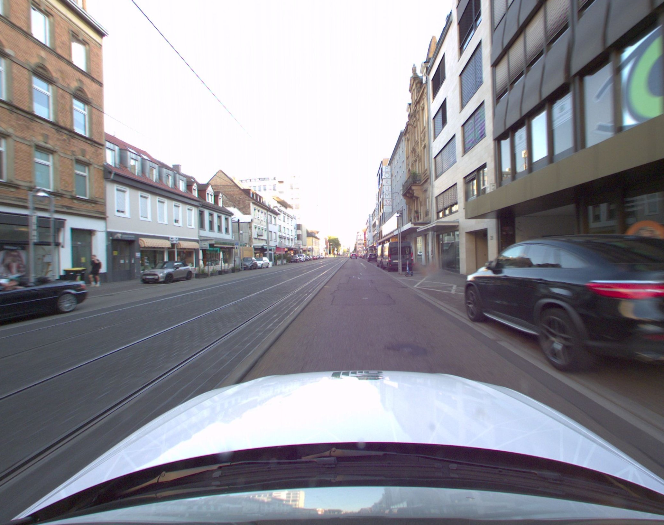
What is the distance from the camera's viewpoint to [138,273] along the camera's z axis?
24.8 meters

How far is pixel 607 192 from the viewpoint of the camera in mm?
8044

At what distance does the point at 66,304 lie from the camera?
10035mm

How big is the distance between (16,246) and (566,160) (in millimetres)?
23367

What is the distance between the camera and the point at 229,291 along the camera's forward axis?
13596mm

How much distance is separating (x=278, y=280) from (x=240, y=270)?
17851mm

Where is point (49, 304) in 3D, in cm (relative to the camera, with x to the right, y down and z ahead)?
(-797, 116, 947)

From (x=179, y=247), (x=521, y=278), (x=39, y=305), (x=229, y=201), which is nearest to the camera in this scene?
(x=521, y=278)

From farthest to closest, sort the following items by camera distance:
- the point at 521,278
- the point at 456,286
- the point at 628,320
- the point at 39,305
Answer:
the point at 456,286 > the point at 39,305 > the point at 521,278 > the point at 628,320

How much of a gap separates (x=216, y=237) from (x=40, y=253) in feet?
65.7

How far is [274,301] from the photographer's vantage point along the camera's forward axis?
32.9 feet

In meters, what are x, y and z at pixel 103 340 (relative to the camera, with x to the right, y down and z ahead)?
(-4.06, 1.37, 5.93)

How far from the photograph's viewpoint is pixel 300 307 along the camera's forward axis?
8789mm

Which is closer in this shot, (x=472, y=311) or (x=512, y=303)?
(x=512, y=303)

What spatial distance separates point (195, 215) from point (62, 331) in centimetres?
2843

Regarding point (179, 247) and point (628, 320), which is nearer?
point (628, 320)

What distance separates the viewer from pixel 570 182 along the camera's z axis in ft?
23.4

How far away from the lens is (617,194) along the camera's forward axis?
7.45 metres

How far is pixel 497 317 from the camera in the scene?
5.53 metres

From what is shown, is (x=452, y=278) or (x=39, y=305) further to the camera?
(x=452, y=278)

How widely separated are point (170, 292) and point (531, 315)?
49.6ft

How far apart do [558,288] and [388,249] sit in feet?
70.5

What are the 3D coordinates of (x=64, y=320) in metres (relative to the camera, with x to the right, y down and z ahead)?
(-6.72, 1.42, 8.42)
